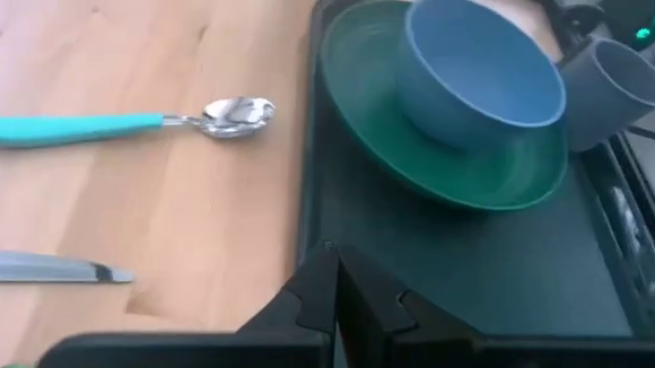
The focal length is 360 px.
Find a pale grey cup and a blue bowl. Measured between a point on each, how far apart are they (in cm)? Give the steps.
Pale grey cup: at (620, 106), depth: about 34.3 cm
Blue bowl: at (481, 92), depth: about 35.5 cm
Offset across the image: about 13.0 cm
Depth offset = 35.5 - 34.3 = 1.2 cm
Total distance = sqrt(offset across the image^2 + depth offset^2) = sqrt(13.0^2 + 1.2^2) = 13.1 cm
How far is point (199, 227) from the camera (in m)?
0.248
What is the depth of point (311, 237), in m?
0.262
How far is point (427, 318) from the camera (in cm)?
6.6
